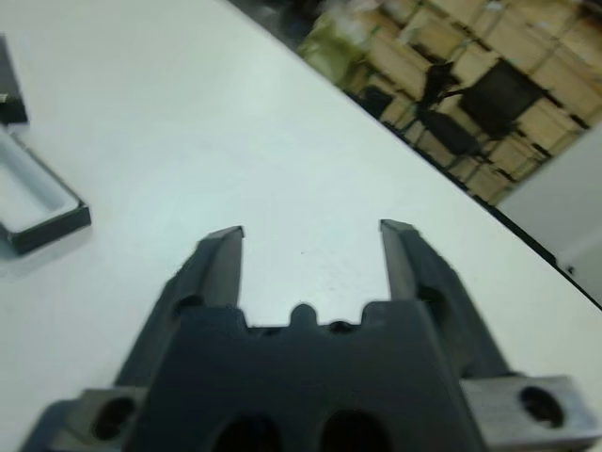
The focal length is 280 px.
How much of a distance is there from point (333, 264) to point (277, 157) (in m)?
0.15

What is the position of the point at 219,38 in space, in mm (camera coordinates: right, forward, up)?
(-148, 452, 332)

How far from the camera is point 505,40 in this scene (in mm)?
1561

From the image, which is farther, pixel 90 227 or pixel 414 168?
pixel 414 168

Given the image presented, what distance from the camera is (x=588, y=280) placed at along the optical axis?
1.94 metres

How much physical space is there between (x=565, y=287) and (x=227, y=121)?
62.7 cm

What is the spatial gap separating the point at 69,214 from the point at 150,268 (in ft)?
0.20

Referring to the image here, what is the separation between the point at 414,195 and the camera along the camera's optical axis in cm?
43.8

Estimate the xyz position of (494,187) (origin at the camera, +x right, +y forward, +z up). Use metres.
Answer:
(1.332, 2.019, 0.389)

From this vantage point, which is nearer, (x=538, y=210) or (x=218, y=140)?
(x=218, y=140)

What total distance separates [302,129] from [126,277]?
0.30m

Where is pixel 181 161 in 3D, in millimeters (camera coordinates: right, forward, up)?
(-127, 273, 78)

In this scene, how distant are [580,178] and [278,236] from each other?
233.0cm

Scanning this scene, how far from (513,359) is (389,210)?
0.23 metres

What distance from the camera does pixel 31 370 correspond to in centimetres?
14.5

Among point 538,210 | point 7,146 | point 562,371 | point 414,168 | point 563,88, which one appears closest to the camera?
point 7,146

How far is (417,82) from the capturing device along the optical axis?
1.70 m

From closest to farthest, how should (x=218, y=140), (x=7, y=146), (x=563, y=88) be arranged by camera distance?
(x=7, y=146)
(x=218, y=140)
(x=563, y=88)

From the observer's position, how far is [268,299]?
0.23 metres

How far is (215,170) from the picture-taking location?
286 mm

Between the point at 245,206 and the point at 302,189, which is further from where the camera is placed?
the point at 302,189

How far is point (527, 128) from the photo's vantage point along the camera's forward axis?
1763 millimetres

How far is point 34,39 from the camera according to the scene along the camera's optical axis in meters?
0.28
